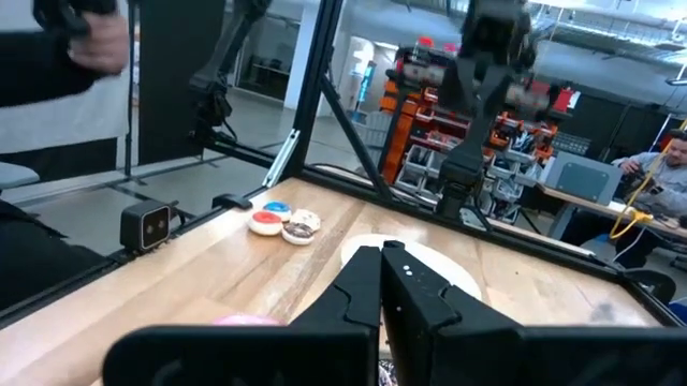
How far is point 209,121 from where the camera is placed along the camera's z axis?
0.839 m

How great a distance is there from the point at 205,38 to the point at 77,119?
45.67 inches

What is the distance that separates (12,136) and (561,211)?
318.0cm

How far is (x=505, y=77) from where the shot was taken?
1.269ft

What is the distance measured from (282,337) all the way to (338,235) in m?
0.543

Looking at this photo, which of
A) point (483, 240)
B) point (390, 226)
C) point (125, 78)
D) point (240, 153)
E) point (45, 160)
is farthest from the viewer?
point (125, 78)

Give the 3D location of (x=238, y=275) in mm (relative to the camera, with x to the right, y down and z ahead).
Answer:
(-124, 93, 404)

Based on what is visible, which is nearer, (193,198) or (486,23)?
(486,23)

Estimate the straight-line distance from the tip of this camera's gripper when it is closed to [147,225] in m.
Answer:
0.356

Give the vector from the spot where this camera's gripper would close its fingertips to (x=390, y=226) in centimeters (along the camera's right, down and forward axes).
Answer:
(7.5, 4.3, 56.0)

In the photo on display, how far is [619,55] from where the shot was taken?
369.6 cm

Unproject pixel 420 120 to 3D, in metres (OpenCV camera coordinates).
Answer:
(0.543, -0.540, 2.539)

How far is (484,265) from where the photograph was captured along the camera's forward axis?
1.999ft

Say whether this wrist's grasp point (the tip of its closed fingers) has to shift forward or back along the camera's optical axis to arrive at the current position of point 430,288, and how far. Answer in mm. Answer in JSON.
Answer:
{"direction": "back", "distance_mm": 38}

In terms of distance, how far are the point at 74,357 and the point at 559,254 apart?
0.796m

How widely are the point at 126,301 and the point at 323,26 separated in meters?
0.602

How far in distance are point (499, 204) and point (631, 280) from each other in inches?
62.74

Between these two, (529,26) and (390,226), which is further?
(390,226)

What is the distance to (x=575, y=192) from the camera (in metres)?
2.072

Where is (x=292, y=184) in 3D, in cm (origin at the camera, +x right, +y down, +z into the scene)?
(-11.3, -2.1, 74.2)

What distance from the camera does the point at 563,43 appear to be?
3.842m

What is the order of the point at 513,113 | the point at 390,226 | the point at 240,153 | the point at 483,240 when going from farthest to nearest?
the point at 240,153, the point at 483,240, the point at 390,226, the point at 513,113

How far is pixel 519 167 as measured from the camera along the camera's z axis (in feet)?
6.944

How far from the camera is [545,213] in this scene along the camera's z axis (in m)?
2.413

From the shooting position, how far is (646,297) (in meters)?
0.623

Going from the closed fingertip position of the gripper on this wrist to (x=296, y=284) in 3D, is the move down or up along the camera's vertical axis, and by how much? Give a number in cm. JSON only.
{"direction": "down", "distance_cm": 8.9}

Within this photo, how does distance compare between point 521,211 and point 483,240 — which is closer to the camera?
point 483,240
